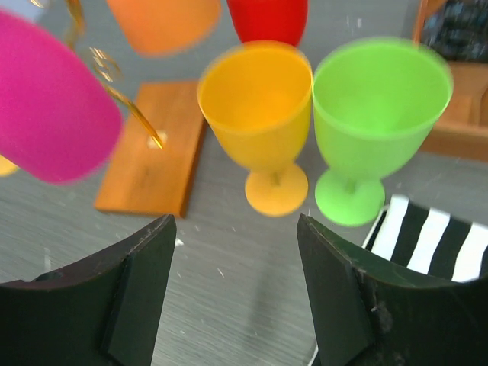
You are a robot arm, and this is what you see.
* **depth of the compartmented wooden tray at x=460, y=133:** 30 centimetres
* **sideways alignment to the pink bowl at x=62, y=122:** Left by 11 centimetres
* **TCP to the black-and-white striped cloth at x=425, y=240 along tool axis:** 6 centimetres
